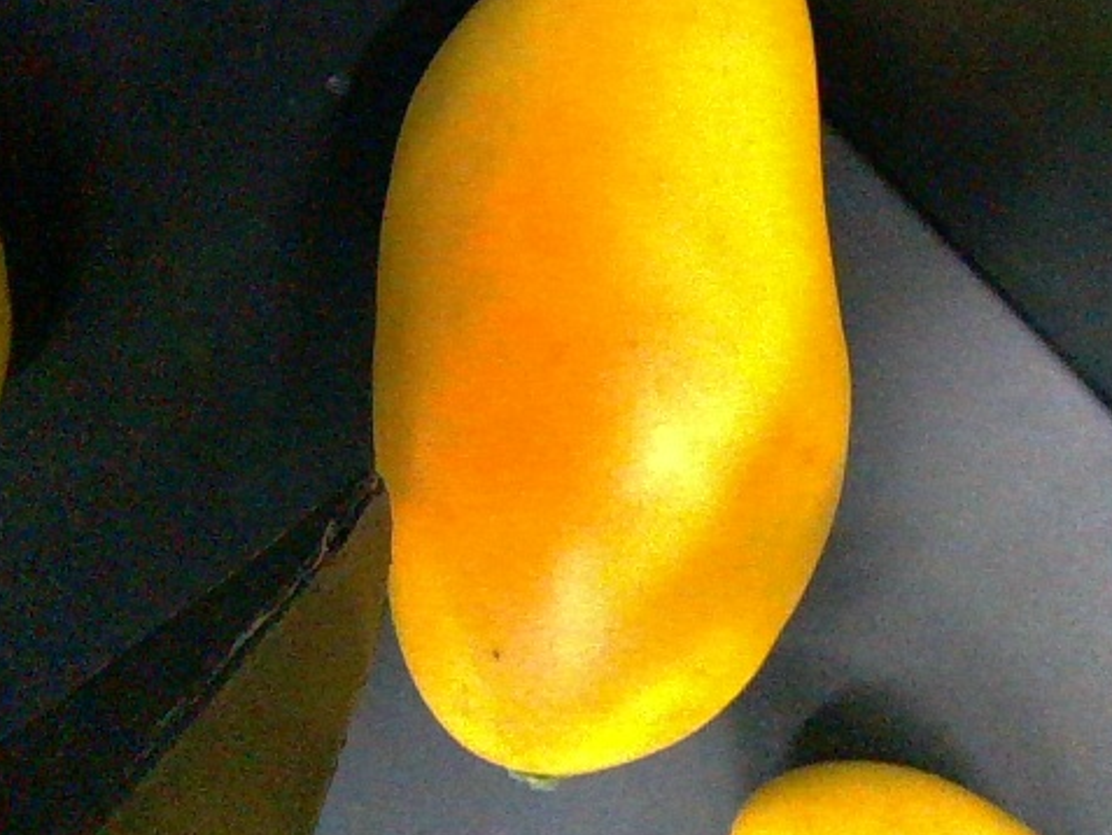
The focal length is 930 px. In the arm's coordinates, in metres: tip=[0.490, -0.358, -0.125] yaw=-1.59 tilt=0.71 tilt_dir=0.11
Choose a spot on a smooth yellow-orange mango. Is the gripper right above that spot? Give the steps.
Smooth yellow-orange mango: pixel (611, 341)
Spot straight below the gripper: (766, 510)
Error right in the picture ≈ -0.017 m
Error up in the picture ≈ 0.019 m
Picture right, in the arm's axes = (cos(yaw), sin(yaw)) = (cos(-1.59), sin(-1.59)) = (-0.019, -1.000)
Picture up, in the arm's axes = (-sin(yaw), cos(yaw)) = (1.000, -0.019)
Move = error right * picture right + error up * picture up = -0.017 * (-0.019, -1.000) + 0.019 * (1.000, -0.019) = (0.019, 0.017) m
Goal = tip + move = (0.490, -0.358) + (0.019, 0.017) = (0.509, -0.341) m
Length of the move = sqrt(0.019^2 + 0.017^2) = 0.025 m
Lined up (within 0.02 m)? 0.025 >= 0.02, so no
